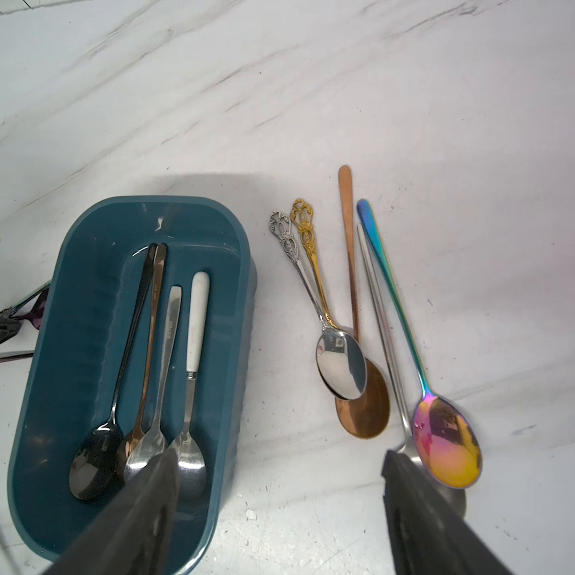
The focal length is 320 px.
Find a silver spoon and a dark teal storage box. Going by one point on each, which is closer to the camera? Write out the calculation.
Silver spoon: pixel (341, 360), depth ≈ 23.9 cm
Dark teal storage box: pixel (98, 266), depth ≈ 29.3 cm
Compare the depths: 23.9 < 29.3
Answer: silver spoon
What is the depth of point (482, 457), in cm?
22.5
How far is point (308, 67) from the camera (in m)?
0.325
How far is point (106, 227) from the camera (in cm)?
28.2
